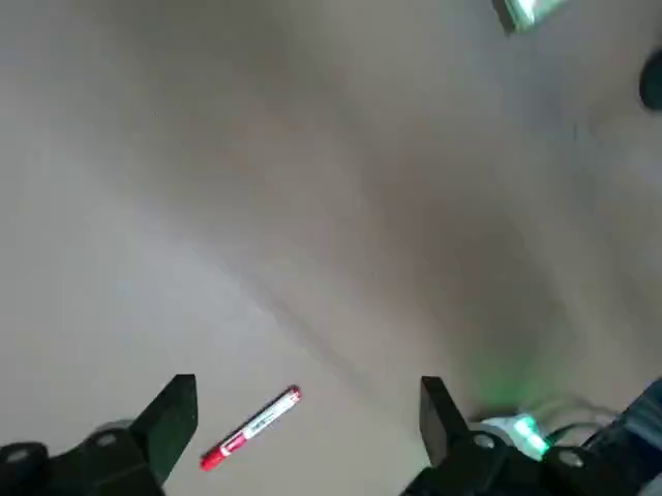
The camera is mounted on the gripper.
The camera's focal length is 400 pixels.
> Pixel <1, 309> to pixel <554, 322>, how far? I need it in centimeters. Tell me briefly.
Pixel <1, 309> and pixel <554, 322> are 68.8 centimetres apart.
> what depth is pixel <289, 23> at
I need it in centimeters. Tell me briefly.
In camera coordinates, pixel <289, 23> has a depth of 39.1 centimetres.
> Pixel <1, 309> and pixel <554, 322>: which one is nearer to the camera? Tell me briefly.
Looking at pixel <1, 309> and pixel <554, 322>, the camera sits closer to pixel <1, 309>.
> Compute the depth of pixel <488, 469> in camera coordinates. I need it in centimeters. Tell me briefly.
The camera is separated from pixel <488, 469> by 8.6 centimetres.
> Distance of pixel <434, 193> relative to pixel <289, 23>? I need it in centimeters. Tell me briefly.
Measured point to point, pixel <289, 23> and pixel <434, 193> are 24.6 centimetres apart.
